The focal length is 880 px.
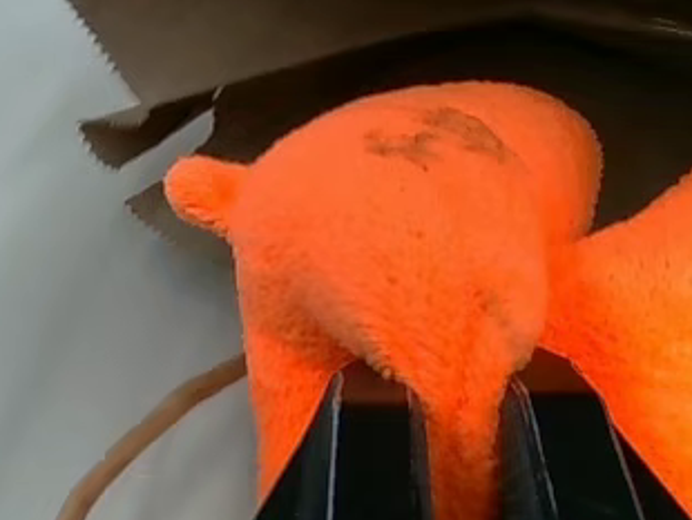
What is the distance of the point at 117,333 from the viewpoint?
0.696 feet

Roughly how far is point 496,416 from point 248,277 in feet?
0.116

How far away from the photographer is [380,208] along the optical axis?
91 mm

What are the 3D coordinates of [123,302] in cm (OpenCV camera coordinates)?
(-5.4, 1.1, 21.9)

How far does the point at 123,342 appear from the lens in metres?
0.210

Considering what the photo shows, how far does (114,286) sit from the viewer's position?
0.223 meters

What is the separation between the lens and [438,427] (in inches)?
3.18

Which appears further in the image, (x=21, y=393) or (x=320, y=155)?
(x=21, y=393)

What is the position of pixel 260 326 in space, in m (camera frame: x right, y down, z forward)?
(-0.010, 0.008, 0.103)

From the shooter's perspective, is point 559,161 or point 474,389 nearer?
point 474,389

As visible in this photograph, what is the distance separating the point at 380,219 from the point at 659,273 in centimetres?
3.7

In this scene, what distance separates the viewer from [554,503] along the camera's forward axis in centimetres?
6.6

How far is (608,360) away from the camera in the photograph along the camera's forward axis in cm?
9.7

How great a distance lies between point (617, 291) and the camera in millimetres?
102

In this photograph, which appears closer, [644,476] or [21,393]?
[644,476]

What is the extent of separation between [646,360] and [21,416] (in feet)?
0.499

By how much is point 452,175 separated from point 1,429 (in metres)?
0.144
